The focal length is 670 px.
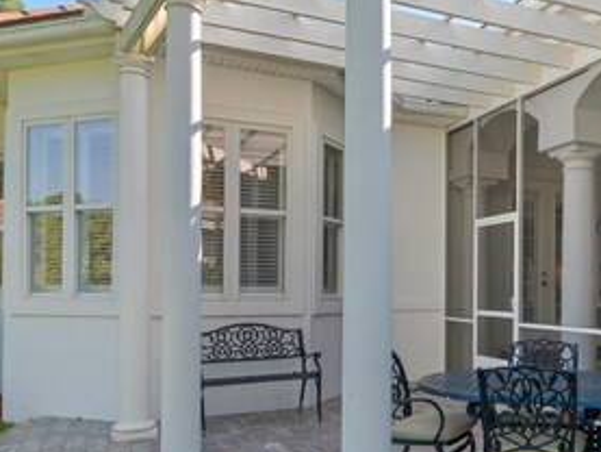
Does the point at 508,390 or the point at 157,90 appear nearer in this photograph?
the point at 508,390

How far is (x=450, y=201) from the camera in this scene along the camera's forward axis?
810 cm

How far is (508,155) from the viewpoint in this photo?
759cm

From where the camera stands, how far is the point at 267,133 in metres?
6.70

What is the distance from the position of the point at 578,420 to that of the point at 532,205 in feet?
13.3

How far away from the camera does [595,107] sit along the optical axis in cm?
580

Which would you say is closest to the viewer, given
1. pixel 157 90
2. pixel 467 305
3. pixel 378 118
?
pixel 378 118

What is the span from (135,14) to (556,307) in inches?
190

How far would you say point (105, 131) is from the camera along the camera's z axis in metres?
6.48

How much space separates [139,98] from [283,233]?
1879 mm

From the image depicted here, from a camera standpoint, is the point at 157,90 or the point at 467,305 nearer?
the point at 157,90

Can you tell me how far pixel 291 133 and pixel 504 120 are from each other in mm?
2426

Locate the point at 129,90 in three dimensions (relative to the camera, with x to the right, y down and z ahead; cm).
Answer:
(-123, -102, 554)

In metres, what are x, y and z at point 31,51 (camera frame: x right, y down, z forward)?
(-2.16, -1.45, 6.32)

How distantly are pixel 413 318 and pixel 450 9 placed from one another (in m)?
4.16

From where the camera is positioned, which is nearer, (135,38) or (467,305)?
(135,38)

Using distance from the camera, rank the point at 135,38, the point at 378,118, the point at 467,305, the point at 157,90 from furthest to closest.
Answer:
the point at 467,305, the point at 157,90, the point at 135,38, the point at 378,118

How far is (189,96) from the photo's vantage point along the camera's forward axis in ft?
14.2

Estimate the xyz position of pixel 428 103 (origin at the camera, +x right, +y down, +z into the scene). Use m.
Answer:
(1.46, -1.39, 7.53)

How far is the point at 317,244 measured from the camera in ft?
22.4

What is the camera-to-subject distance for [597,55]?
17.4 ft

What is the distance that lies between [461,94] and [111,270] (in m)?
3.79

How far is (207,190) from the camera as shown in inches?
256
